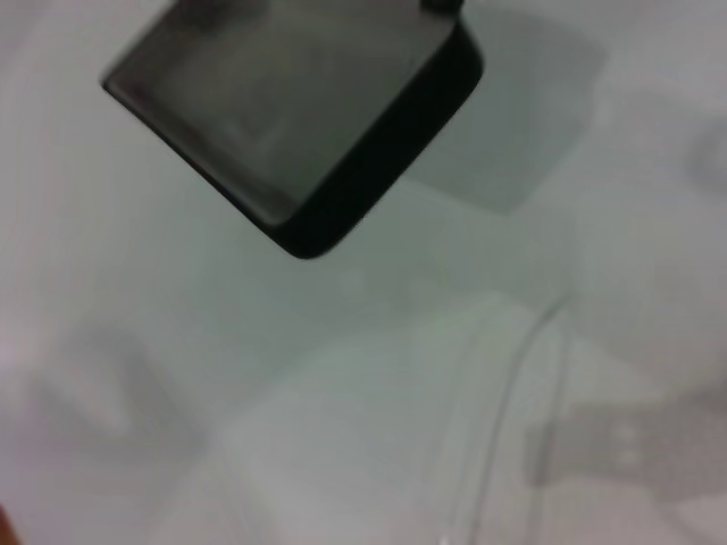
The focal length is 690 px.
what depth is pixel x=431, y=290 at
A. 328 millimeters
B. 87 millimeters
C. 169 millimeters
A. 328 millimeters
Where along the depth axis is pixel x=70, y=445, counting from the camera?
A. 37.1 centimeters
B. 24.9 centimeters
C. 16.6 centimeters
A. 37.1 centimeters
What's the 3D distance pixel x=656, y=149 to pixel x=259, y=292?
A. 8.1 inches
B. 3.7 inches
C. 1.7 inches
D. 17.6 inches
A. 8.1 inches
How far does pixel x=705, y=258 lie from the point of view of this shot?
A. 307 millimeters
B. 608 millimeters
A. 307 millimeters
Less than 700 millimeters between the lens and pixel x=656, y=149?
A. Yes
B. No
A. Yes
